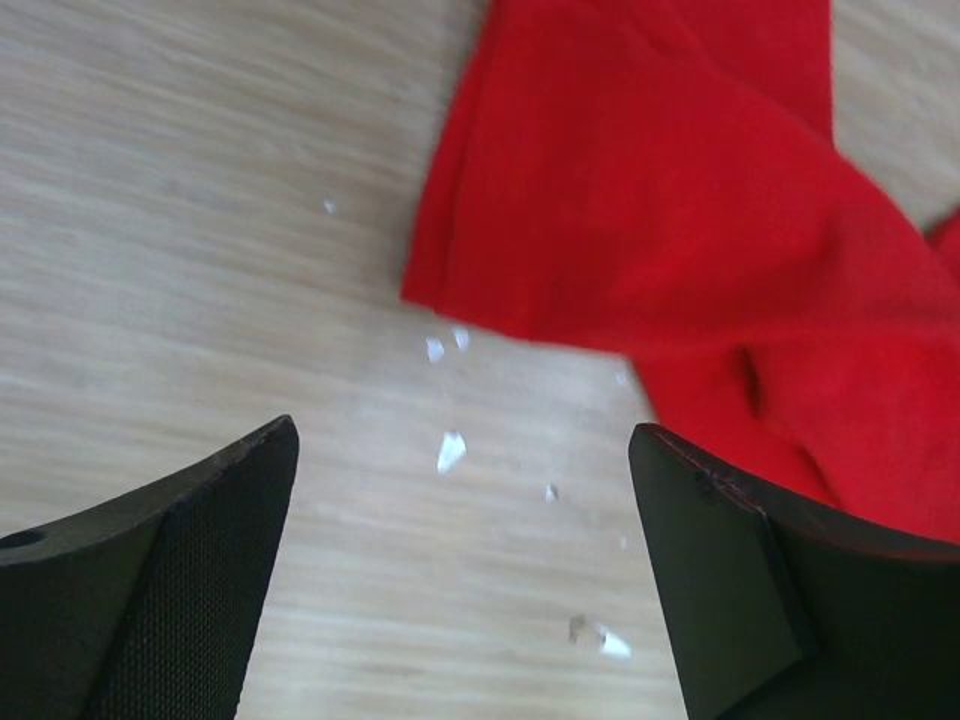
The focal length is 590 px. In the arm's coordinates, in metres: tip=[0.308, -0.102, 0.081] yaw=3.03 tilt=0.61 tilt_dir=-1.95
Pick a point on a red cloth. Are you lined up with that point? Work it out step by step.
Red cloth: pixel (641, 195)
Going straight down, the gripper lands at: (436, 362)
Gap right in the picture ≈ 0.062 m
Gap up in the picture ≈ 0.058 m
Picture right, in the arm's axes = (cos(yaw), sin(yaw)) = (cos(3.03), sin(3.03)) = (-0.994, 0.111)
Picture up, in the arm's axes = (-sin(yaw), cos(yaw)) = (-0.111, -0.994)
Move = gap right × picture right + gap up × picture up = 0.062 × (-0.994, 0.111) + 0.058 × (-0.111, -0.994) = (-0.068, -0.051) m
Target = tip + move = (0.308, -0.102) + (-0.068, -0.051) = (0.240, -0.153) m
Distance to move = √((-0.068)² + (-0.051)²) = 0.085 m
Lined up (within 0.02 m)? 0.085 ≥ 0.02, so no
